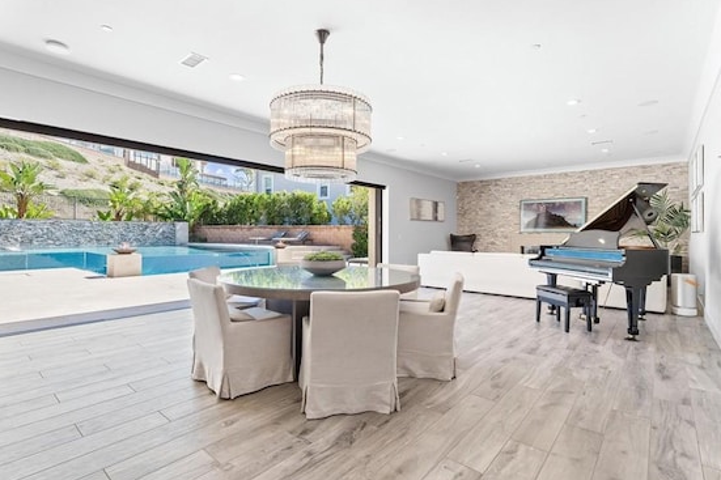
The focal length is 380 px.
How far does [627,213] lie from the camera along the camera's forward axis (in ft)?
14.7

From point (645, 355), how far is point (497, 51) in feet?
10.0

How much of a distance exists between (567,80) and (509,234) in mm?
6587

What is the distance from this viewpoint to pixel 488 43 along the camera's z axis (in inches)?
127

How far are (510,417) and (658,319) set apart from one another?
12.9 feet

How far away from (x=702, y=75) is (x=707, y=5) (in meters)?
1.58

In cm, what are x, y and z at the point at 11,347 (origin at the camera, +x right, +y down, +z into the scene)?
(-319, 97, 343)

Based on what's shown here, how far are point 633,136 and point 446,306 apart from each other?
18.6ft

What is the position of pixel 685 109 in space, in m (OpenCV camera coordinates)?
(4.23, -1.72, 4.96)

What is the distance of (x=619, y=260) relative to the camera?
3.98 m

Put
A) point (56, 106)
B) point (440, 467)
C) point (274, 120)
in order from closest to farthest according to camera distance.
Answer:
point (440, 467) → point (274, 120) → point (56, 106)

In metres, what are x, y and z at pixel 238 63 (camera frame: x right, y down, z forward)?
(-1.19, -1.73, 3.62)

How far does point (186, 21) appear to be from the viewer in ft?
9.49

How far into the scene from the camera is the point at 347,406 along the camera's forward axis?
2322 mm

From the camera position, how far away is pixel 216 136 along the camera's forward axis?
17.0ft

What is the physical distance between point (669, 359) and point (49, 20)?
19.2 ft

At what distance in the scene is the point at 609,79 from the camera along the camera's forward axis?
13.2 feet

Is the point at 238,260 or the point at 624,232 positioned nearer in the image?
the point at 624,232

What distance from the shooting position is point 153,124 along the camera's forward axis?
4494 millimetres

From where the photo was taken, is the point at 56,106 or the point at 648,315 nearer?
the point at 56,106

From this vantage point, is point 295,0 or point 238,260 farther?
point 238,260

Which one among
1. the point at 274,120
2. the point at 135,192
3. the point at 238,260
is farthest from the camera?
the point at 135,192

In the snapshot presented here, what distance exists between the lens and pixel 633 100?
464 cm
